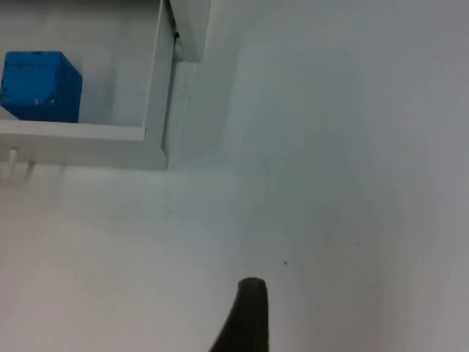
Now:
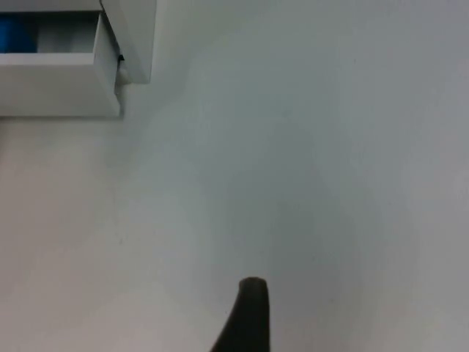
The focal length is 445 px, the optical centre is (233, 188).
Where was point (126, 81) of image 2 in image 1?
[180, 59]
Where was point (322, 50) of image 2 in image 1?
[378, 36]
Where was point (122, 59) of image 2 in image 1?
[177, 36]
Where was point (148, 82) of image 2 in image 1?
[200, 61]
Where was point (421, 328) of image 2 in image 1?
[460, 323]
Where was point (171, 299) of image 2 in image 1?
[213, 274]
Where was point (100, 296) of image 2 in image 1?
[145, 265]
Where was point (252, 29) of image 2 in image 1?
[307, 12]
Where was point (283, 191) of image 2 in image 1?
[329, 177]
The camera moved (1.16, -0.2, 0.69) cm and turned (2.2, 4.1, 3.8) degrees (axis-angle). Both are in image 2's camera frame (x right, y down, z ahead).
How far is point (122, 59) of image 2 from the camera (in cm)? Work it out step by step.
Match in image 1: (177, 36)
Lens distortion: small
Corrected for the turn = (177, 36) rotated by (-2.2, -4.1, -3.8) degrees = (136, 58)
Shift in x = 136 − 122 = 14 px
Pixels from centre = 136 − 233 = -97 px
Depth = (focal length × move right − pixels from centre × move ahead) ÷ shift = (445 × 1.16 − (-97) × 0.69) ÷ 14 = (516.2 − (-66.93)) ÷ 14 = 583.13 ÷ 14 = 41.7 cm
